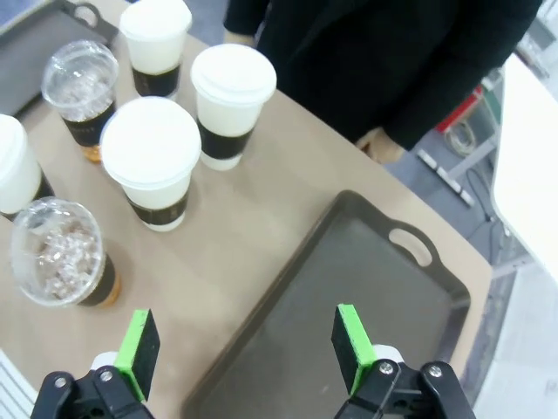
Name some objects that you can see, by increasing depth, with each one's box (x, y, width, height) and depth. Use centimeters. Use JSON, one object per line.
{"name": "clear plastic cup", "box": [10, 197, 111, 110], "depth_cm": 20.1}
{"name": "white paper cup", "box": [0, 114, 54, 106], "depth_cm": 23.7}
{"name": "white paper cup", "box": [101, 97, 100, 134], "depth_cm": 24.6}
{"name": "clear plastic cup", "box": [42, 40, 77, 123], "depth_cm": 25.4}
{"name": "white paper cup", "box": [191, 44, 85, 126], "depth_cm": 29.3}
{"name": "white paper cup", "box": [119, 0, 73, 99], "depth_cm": 30.1}
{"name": "dark brown serving tray", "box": [182, 191, 288, 228], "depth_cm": 36.2}

